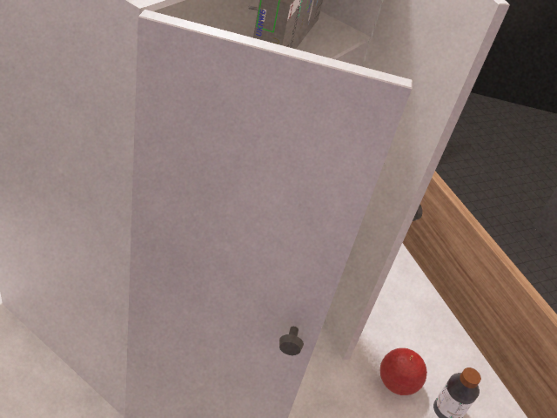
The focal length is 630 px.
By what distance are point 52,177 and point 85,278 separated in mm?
147

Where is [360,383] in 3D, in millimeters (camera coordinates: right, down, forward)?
(140, 298, 1081)

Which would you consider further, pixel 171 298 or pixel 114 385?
pixel 114 385

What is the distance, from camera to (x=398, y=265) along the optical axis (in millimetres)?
1306

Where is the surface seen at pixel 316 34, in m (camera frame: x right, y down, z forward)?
(0.054, -0.247, 0.896)

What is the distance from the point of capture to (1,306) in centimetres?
106.4

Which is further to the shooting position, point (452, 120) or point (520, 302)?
point (520, 302)

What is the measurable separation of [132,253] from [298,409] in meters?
0.47

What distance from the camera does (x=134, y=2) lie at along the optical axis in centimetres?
52.0

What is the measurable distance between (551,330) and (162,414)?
664 mm

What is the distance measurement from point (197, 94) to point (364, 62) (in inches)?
18.60

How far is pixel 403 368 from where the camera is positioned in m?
1.04

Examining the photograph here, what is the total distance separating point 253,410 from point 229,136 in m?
0.44

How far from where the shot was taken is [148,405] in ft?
2.95

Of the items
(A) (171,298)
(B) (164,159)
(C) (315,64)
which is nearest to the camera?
(C) (315,64)

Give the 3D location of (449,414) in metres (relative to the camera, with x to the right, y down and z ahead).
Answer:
(0.281, 0.337, 1.040)

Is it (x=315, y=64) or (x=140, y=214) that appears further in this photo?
(x=140, y=214)

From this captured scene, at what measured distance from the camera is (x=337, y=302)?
1110 mm

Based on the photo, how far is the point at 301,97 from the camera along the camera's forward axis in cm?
52.5

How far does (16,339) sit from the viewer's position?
3.363 ft

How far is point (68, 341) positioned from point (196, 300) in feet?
1.11

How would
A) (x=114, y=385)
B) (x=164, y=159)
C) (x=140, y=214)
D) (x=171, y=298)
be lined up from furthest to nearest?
(x=114, y=385), (x=171, y=298), (x=140, y=214), (x=164, y=159)

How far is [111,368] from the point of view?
0.90 meters
